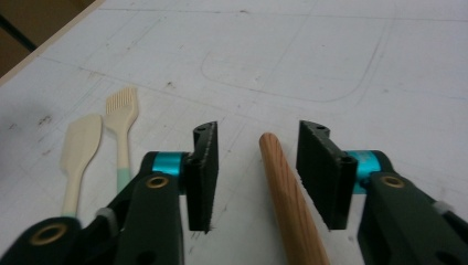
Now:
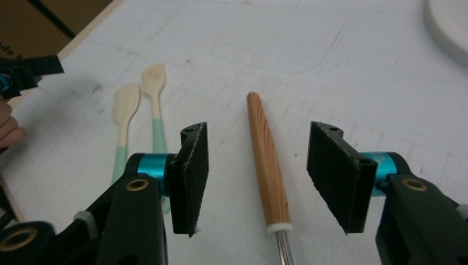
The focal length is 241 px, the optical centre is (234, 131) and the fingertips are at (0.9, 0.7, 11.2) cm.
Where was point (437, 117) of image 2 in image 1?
out of view
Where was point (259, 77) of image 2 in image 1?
[272, 108]
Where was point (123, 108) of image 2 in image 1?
[76, 150]
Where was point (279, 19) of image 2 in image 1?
[289, 30]
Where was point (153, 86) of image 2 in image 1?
[121, 119]
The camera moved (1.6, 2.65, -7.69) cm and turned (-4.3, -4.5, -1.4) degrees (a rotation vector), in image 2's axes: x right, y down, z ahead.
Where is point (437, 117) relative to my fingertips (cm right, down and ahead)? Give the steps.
Same point in image 1: out of view, so can't triangulate
Depth by eye ≈ 16.7 cm
Right of the camera ≈ 14.3 cm
Down from the camera ≈ -1.0 cm
From the fingertips = (right, down, depth) − fingertips = (14.3, -1.0, 16.7) − (0.9, 0.7, 11.2) = (13.4, -1.7, 5.5) cm
Is that point where the fingertips would close? no
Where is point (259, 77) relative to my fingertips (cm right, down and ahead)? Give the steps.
Same point in image 1: (272, 108)
Lens distortion: small
Without the rotation = (272, 108) rotated by (4.3, 4.5, 1.4) degrees = (293, 90)
Parallax in x = 293 − 259 = 34 px
Pixels from centre = 293 − 234 = 59 px
Depth = (focal length × move right − pixels from centre × move ahead) / parallax = (241 × 1.6 − 59 × (-7.69)) / 34 = (385.6 − (-453.71)) / 34 = 839.31 / 34 = 24.7 cm
Right of the camera = (x − centre x) × depth / focal length = (259 − 234) × 24.7 / 241 = 2.6 cm
Down from the camera = (y − centre y) × depth / focal length = (77 − 131) × 24.7 / 241 = -5.5 cm
From the fingertips = (right, down, depth) − fingertips = (2.6, -5.5, 24.7) − (0.9, 0.7, 11.2) = (1.7, -6.2, 13.5) cm
Is that point where the fingertips would close? no
